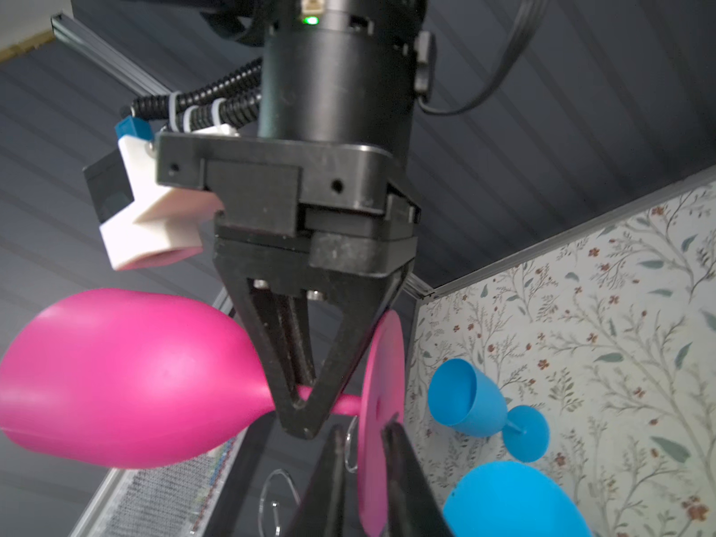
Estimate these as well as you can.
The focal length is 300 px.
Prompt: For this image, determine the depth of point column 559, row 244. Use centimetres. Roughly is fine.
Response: about 58 centimetres

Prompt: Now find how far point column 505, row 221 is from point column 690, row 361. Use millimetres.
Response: about 367 millimetres

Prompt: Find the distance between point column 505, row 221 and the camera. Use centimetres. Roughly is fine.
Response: about 64 centimetres

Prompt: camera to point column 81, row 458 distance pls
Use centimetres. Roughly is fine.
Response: about 12 centimetres

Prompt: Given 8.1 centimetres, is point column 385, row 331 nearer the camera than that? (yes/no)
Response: no

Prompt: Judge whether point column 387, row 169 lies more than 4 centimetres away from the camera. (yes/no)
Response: yes

